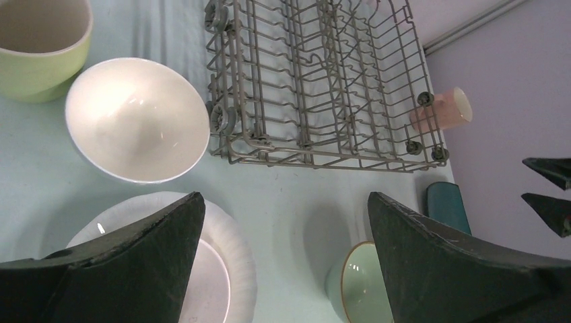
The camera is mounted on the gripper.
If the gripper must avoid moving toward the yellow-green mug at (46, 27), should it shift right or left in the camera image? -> right
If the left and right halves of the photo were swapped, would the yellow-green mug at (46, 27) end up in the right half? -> yes
